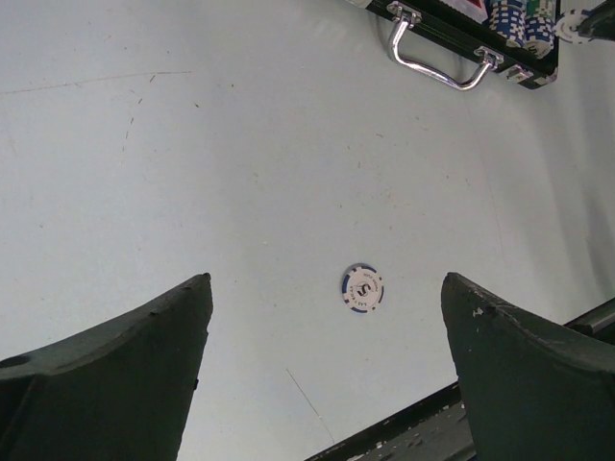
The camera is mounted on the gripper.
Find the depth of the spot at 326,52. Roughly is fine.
around 36 cm
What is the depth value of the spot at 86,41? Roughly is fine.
around 28 cm
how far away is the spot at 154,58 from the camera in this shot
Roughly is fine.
around 30 cm
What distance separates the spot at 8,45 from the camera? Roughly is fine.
around 27 cm
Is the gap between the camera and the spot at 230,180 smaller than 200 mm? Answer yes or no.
no
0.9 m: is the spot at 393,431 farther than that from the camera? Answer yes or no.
no
